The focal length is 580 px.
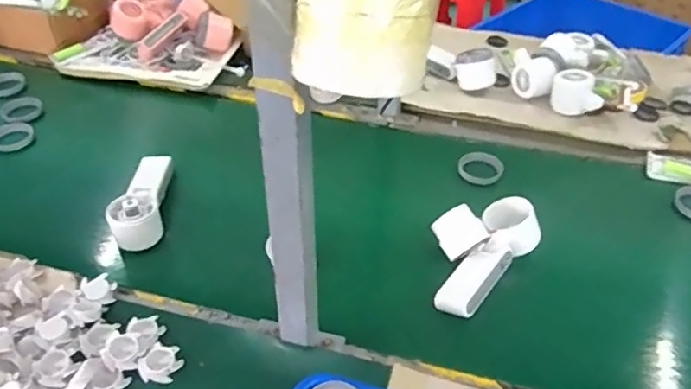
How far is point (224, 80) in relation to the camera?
1.040 metres

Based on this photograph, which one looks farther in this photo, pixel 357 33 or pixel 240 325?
pixel 240 325

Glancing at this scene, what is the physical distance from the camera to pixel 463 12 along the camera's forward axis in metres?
2.520

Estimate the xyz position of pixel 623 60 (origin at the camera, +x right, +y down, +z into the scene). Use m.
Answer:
(0.493, -0.236, 1.056)

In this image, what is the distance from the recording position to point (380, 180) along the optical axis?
89.7cm

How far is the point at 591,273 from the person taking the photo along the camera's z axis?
0.840 m

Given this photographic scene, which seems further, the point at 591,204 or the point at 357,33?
the point at 591,204

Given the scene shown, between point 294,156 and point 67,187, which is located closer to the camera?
point 294,156

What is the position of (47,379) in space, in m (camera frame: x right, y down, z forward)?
(-0.284, 0.176, 0.545)

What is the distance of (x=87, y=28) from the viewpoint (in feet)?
3.720

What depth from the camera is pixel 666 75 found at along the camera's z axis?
3.710 feet

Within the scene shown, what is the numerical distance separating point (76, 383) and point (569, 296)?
65.2cm

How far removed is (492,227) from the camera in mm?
698

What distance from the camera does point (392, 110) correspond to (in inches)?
36.89

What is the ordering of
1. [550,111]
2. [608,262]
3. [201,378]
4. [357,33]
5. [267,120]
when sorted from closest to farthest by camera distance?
[357,33] → [267,120] → [201,378] → [608,262] → [550,111]

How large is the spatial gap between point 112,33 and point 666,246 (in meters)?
1.019

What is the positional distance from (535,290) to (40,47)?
103.3 centimetres

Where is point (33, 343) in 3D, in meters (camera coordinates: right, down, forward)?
(-0.318, 0.152, 0.584)

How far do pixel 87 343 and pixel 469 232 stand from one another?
0.436 m

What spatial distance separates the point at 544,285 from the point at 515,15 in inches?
82.64

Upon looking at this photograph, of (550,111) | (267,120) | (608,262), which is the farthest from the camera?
(550,111)

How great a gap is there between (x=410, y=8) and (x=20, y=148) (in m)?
0.801

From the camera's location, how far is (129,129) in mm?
987
